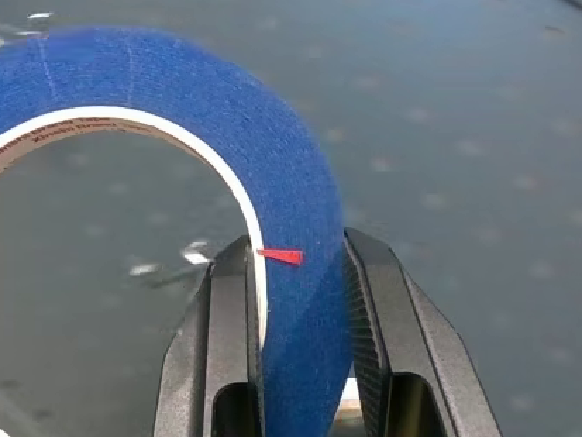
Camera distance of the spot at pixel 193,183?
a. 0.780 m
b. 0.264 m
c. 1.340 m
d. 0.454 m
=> b.
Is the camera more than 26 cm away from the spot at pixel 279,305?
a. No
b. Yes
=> a.
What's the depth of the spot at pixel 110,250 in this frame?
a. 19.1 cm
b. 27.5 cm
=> b.
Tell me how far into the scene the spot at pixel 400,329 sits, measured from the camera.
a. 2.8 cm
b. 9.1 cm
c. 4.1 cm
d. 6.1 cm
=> b.
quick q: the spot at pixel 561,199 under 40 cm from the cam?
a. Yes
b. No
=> a.
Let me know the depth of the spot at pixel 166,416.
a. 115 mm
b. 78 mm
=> b.
